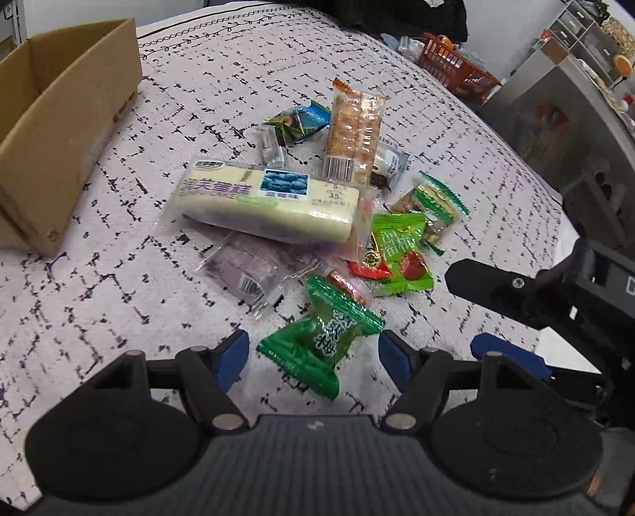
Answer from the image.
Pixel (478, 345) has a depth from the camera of 0.162 m.
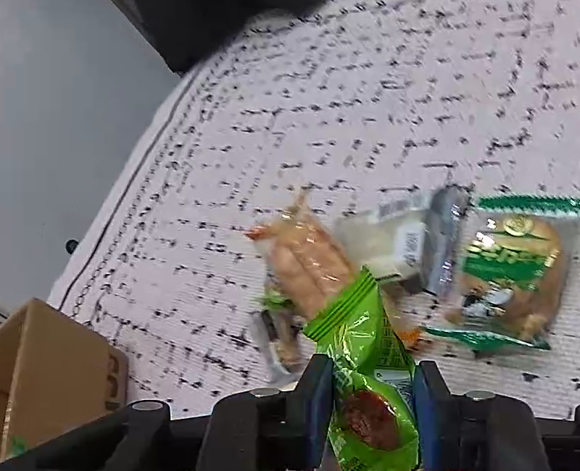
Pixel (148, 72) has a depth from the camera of 1.569 m.
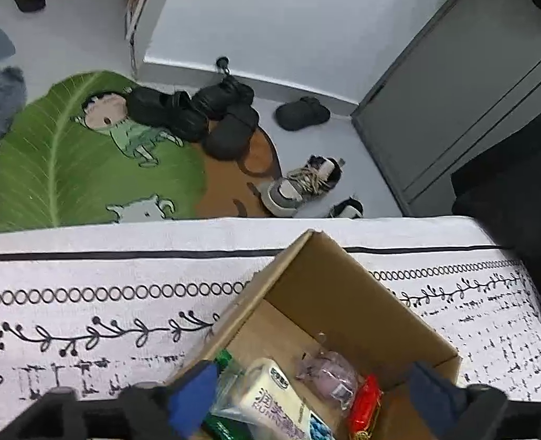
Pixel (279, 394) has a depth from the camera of 0.216 m.
